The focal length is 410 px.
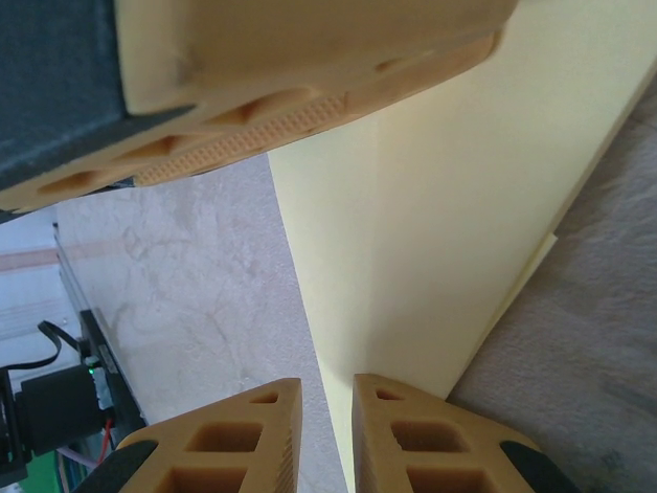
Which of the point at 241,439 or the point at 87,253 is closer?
the point at 241,439

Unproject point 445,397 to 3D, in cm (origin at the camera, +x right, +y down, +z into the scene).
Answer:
(2.3, 2.9, 8.0)

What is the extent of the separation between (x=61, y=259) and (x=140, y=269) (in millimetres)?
417

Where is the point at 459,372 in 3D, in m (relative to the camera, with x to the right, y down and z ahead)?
(0.024, 0.023, 0.076)

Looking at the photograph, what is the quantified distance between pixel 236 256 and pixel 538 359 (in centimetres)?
10.1

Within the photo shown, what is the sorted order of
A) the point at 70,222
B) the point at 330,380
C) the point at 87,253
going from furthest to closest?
the point at 70,222 → the point at 87,253 → the point at 330,380

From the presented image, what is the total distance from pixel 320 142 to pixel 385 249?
0.097 feet

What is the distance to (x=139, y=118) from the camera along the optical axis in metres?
0.028

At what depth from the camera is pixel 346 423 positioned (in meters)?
0.106

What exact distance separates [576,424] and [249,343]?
0.106 metres

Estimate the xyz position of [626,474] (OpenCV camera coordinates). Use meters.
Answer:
(0.042, 0.032, 0.058)

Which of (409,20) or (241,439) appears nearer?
(409,20)

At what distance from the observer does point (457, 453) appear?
0.201 feet

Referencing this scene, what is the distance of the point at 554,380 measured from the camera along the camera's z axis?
2.48 inches

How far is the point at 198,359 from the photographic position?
7.45 inches

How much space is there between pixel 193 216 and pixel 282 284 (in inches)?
2.57

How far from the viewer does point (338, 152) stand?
0.298ft

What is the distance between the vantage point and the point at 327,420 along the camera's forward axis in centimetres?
11.4

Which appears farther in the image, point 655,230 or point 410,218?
point 410,218

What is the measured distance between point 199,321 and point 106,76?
0.541 ft

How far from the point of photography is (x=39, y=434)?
31.4cm

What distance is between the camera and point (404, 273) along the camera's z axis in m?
0.082

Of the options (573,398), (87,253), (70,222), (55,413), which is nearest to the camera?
(573,398)
